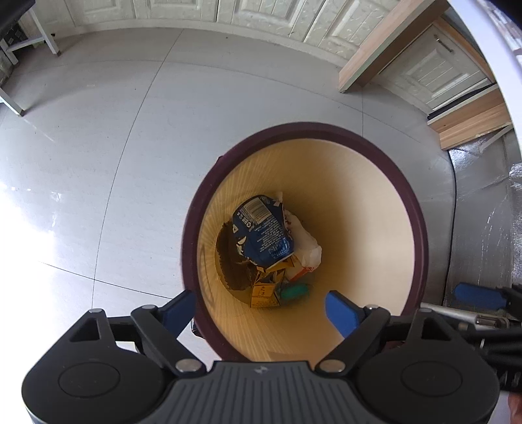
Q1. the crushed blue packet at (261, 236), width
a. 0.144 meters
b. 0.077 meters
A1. b.

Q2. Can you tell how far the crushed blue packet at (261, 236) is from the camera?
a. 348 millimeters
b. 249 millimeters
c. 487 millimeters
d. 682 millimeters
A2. a.

